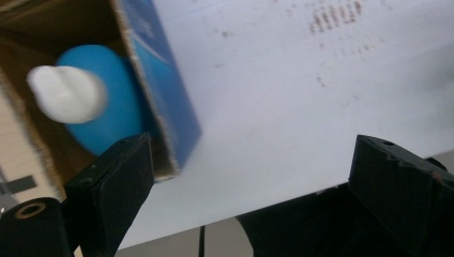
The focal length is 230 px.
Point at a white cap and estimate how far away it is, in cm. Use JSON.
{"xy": [69, 88], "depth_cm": 12.7}
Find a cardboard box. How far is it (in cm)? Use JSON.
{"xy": [47, 27], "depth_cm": 19.6}
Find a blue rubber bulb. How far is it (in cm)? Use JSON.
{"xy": [125, 120], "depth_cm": 16.3}
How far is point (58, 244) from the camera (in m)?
0.052
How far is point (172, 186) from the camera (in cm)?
35.3
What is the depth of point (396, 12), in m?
0.311
